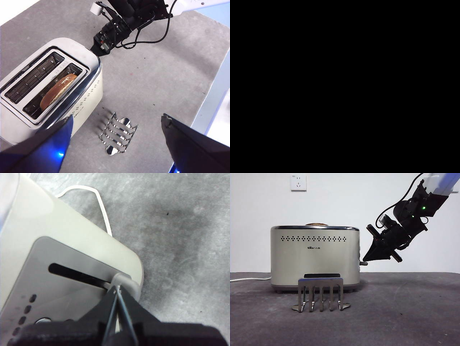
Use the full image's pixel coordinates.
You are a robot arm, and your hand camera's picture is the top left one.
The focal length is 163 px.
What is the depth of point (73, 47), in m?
0.396
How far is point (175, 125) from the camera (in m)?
0.107
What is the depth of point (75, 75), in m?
0.370
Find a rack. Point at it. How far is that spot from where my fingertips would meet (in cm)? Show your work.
Where the fingertips would meet: at (117, 119), depth ~ 13.3 cm
Rack: at (118, 132), depth ~ 48.6 cm
Forward = object depth - fingertip depth = 48.6 - 13.3 = 35.3 cm
Right of the fingertips ~ 0.2 cm
Down from the fingertips ~ 10.9 cm
Straight-line distance = sqrt(forward**2 + right**2 + down**2) = sqrt(35.3**2 + 0.2**2 + 10.9**2) = 36.9 cm
